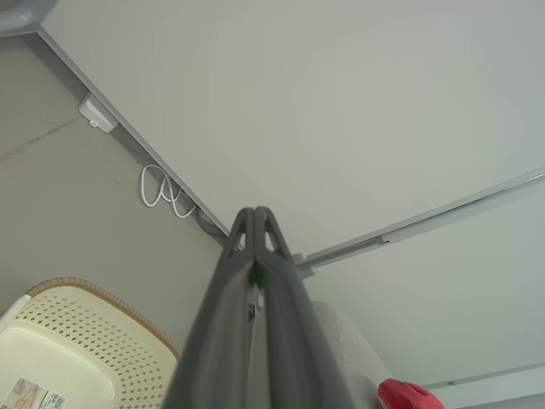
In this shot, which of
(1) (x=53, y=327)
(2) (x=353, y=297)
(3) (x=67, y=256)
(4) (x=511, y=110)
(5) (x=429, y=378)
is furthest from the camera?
(5) (x=429, y=378)

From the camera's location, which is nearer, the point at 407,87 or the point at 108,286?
the point at 108,286

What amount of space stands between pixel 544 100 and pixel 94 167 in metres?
1.057

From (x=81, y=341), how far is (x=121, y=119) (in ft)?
1.704

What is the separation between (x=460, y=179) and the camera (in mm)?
750

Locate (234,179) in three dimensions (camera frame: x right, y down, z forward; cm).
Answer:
(-10.8, -7.1, 79.2)

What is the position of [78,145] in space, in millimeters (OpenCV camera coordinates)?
(-463, -142, 632)

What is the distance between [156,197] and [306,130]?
1.530 ft

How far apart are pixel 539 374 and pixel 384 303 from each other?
844 millimetres

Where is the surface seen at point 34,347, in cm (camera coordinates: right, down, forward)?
(-36.3, 21.9, 40.0)

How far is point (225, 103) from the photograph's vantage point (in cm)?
65.8

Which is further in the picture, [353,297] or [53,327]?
[353,297]

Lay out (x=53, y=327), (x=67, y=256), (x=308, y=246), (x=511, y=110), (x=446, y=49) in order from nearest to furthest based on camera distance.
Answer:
1. (x=53, y=327)
2. (x=67, y=256)
3. (x=446, y=49)
4. (x=511, y=110)
5. (x=308, y=246)

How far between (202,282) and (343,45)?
71.5cm

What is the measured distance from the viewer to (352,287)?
104.7 centimetres

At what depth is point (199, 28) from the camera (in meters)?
0.566

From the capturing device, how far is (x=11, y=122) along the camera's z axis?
51.3cm

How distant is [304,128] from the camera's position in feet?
2.258

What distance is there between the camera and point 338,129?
2.251ft

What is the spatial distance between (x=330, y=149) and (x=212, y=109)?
0.317 metres

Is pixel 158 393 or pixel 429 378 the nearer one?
pixel 158 393

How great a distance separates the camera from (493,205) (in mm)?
786

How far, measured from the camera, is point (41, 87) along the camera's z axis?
1.974 ft
